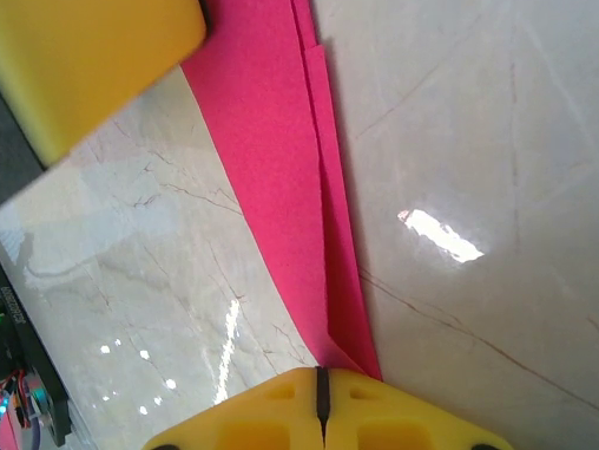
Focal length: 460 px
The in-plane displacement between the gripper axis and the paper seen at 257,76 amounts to 13 mm to the left and 59 mm up.
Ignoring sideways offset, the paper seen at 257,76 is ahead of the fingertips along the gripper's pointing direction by 20 mm.
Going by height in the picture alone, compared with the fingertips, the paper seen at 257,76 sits higher.
